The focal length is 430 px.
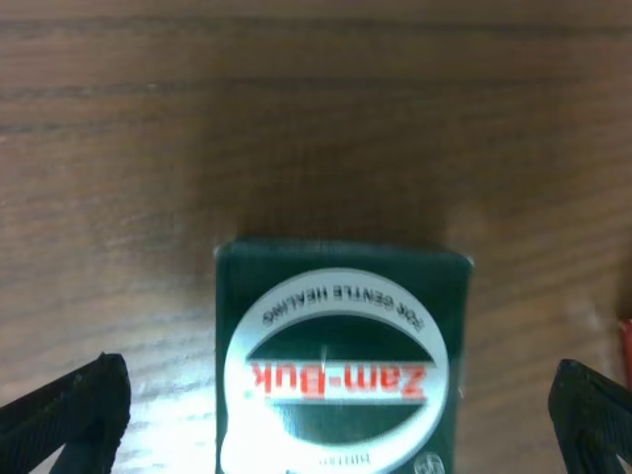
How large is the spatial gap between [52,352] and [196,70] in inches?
3.71

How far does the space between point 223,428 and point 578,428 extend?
0.080 m

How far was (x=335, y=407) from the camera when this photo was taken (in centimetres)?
10.5

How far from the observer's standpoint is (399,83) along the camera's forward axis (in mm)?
123

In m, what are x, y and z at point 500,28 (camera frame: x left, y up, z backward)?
(-0.054, 0.061, -0.122)

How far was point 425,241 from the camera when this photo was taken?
12.9 cm

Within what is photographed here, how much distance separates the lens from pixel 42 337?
0.131 meters

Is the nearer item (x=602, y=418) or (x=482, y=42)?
(x=602, y=418)

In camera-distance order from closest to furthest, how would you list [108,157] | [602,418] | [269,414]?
1. [602,418]
2. [269,414]
3. [108,157]

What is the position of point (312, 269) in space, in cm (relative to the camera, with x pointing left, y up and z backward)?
(0.1, -0.8, -10.2)

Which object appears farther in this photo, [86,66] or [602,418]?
[86,66]

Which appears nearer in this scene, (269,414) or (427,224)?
(269,414)

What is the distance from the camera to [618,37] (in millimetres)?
122

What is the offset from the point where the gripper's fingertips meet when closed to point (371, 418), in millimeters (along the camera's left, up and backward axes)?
(-9, -11, -11)

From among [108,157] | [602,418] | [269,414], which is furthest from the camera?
[108,157]

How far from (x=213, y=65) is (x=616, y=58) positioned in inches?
4.72

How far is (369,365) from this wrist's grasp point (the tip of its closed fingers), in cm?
1.2

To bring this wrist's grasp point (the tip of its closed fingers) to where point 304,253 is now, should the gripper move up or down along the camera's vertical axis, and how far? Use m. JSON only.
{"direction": "up", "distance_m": 0.031}

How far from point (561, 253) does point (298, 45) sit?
0.102 m

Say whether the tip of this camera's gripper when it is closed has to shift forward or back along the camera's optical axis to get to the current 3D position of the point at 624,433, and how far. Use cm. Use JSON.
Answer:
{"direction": "back", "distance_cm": 2.6}

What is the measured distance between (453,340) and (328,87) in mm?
78

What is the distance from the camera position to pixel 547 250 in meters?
0.130

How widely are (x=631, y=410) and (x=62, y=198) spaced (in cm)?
14.4

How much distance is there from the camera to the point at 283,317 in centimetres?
10.2

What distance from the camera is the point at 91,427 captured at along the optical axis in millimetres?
85

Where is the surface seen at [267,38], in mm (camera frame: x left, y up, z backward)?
(13, 56, -122)

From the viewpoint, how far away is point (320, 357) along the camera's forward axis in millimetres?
103
